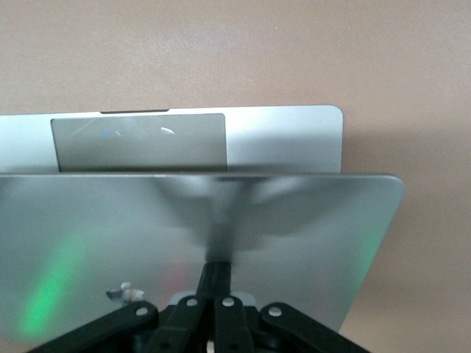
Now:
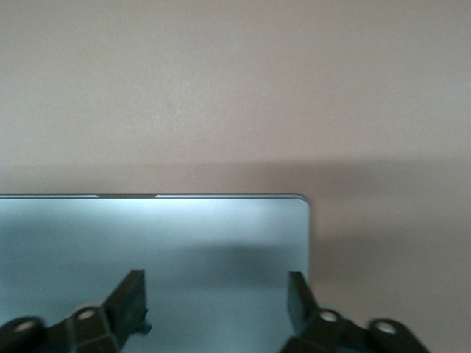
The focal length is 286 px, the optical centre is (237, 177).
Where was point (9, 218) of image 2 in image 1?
[2, 142]
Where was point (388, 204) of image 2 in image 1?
[433, 113]
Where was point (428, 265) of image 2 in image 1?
out of view
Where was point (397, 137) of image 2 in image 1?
[452, 31]
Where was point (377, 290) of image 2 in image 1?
[414, 212]
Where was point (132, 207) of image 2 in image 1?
[142, 123]
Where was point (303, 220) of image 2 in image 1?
[338, 132]
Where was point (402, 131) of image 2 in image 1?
[458, 23]
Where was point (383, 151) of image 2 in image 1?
[433, 49]
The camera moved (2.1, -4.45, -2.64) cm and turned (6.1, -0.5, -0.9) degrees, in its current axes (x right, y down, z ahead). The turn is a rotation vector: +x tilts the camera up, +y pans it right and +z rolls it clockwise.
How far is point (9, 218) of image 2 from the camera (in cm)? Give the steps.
Match in image 1: (2, 142)
Lens distortion: small
With the camera's turn undone = (2, 142) rotated by (-6.1, 0.5, 0.9) degrees = (8, 169)
Parallax in y = 169 - 218 = -49 px
Pixels from centre = 169 - 177 = -8 px
Depth = (focal length * move down - pixels from centre * move ahead) / parallax = (286 * (-4.45) - (-8) * (-2.64)) / (-49) = (-1272.7 - 21.12) / (-49) = -1293.82 / (-49) = 26.4 cm
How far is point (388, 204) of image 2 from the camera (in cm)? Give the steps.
Match in image 1: (433, 113)
Lens distortion: small
With the camera's turn undone = (433, 113) rotated by (-6.1, 0.5, 0.9) degrees = (434, 147)
Parallax in y = 147 - 204 = -57 px
Pixels from centre = 147 - 177 = -30 px
Depth = (focal length * move down - pixels from centre * move ahead) / parallax = (286 * (-4.45) - (-30) * (-2.64)) / (-57) = (-1272.7 - 79.2) / (-57) = -1351.9 / (-57) = 23.7 cm
